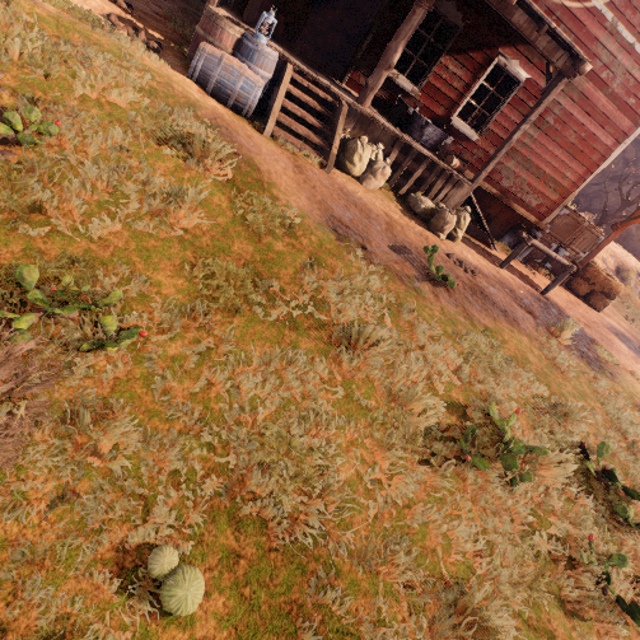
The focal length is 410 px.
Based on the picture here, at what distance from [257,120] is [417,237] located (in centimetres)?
337

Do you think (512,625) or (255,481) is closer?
(255,481)

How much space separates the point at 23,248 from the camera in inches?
117

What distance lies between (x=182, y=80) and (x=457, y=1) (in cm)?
649

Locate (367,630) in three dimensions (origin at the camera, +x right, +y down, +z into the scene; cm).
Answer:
(29, 194, 261)

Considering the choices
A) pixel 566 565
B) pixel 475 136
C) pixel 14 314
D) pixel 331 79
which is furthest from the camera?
pixel 475 136

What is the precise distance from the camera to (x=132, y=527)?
94.1 inches

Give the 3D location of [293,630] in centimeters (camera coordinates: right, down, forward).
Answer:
(-17, 185, 248)

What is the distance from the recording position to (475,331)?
580 centimetres

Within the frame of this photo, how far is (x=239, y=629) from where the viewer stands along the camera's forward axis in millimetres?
2363

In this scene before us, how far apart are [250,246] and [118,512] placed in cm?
263

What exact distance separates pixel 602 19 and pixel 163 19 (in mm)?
9355

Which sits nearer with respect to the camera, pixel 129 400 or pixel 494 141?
pixel 129 400

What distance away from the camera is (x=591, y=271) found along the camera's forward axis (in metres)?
12.7

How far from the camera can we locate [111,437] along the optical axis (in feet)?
8.30

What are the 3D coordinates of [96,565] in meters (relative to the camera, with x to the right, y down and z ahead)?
(-1.23, 1.34, 2.21)

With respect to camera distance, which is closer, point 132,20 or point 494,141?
point 132,20

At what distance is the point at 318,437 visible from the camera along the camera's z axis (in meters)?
3.30

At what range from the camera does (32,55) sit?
374cm

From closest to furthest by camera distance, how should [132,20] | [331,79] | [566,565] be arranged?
[566,565], [132,20], [331,79]

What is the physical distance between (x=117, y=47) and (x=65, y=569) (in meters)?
5.43

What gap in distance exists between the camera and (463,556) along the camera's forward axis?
3300 millimetres

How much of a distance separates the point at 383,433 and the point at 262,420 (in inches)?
43.4
